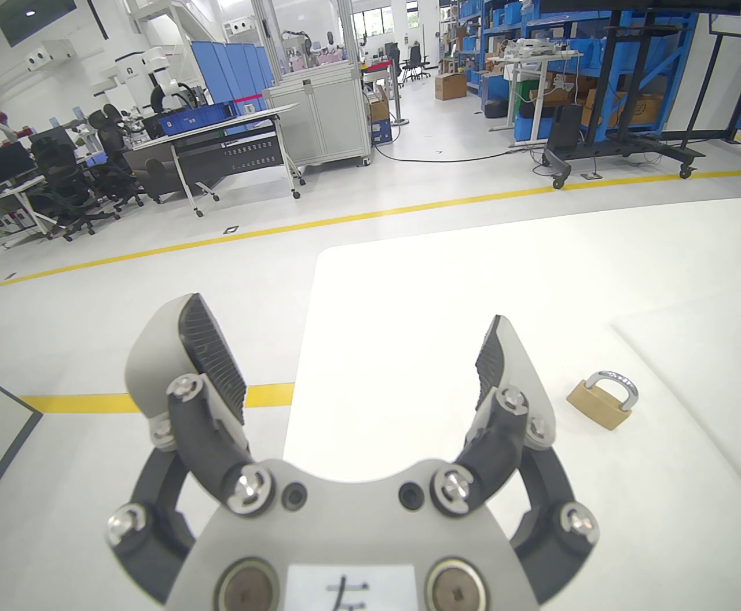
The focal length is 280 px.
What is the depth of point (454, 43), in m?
4.476
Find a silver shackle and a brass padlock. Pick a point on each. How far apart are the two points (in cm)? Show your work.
Silver shackle: pixel (598, 376), depth ≈ 23.2 cm
Brass padlock: pixel (587, 397), depth ≈ 24.7 cm
Gap in the image plane ≈ 2.4 cm
Depth gap = 24.7 - 23.2 = 1.5 cm
Total distance = √(gap in the image plane² + depth gap²) = √(2.4² + 1.5²) = 2.8 cm
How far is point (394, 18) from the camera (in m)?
4.723
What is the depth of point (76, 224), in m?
3.276
